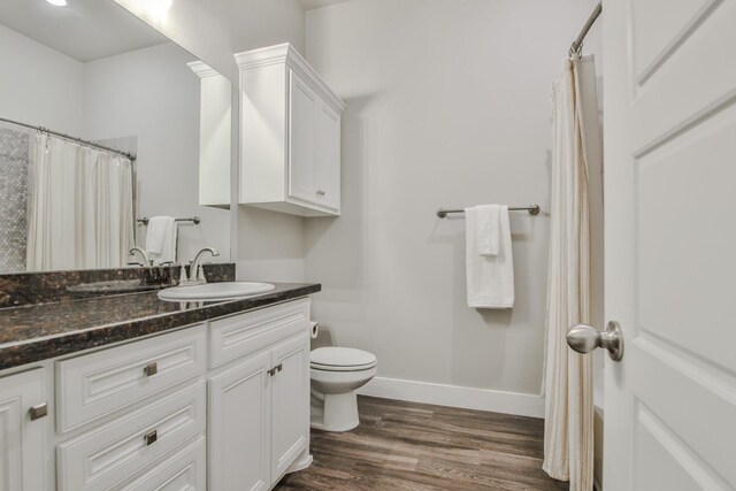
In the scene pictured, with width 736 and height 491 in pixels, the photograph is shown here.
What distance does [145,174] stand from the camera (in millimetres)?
1520

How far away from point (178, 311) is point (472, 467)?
4.98 ft

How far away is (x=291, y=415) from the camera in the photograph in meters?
1.60

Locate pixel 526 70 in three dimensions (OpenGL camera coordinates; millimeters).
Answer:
(978, 1081, -2297)

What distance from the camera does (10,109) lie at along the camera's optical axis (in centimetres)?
110

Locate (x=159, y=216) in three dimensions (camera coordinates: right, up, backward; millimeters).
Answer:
(-883, 122, -1571)

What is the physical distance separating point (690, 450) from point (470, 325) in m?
1.98

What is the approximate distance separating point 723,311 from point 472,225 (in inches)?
75.4

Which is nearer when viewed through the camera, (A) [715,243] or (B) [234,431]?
(A) [715,243]

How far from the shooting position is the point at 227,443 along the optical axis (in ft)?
3.96

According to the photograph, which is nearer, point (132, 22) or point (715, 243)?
point (715, 243)

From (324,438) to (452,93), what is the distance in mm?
2236

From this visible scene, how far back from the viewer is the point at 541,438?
2016 mm

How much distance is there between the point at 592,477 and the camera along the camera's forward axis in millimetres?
1476

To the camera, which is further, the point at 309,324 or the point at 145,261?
the point at 309,324

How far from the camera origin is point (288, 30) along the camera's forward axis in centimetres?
256

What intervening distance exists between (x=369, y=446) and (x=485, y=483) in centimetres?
59

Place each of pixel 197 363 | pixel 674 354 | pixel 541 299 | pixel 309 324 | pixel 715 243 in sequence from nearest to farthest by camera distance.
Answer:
pixel 715 243 < pixel 674 354 < pixel 197 363 < pixel 309 324 < pixel 541 299

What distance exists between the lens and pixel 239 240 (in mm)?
2020

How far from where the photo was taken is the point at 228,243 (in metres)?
1.93

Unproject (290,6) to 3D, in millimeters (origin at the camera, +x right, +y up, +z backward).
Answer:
(-541, 1666, -2588)

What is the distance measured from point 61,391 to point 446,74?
2.51m

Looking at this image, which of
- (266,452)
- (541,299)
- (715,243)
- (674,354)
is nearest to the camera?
(715,243)
